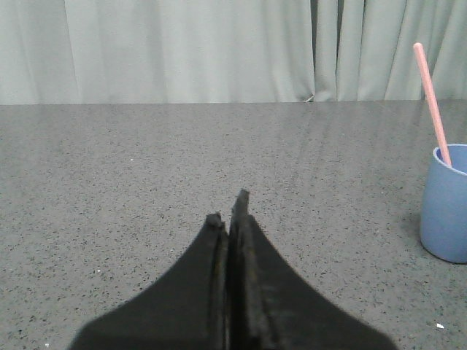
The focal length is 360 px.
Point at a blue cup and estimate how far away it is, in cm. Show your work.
Location: (443, 227)
Edges: (443, 162), (443, 259)
Apparent size = 259 − 162 = 97 px
Real size ≈ 10.1 cm
Distance = focal length × real size ÷ apparent size = 360 × 10.1 ÷ 97 = 37.5 cm
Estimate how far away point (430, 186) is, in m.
0.362
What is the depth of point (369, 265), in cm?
36.2
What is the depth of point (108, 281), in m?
0.337
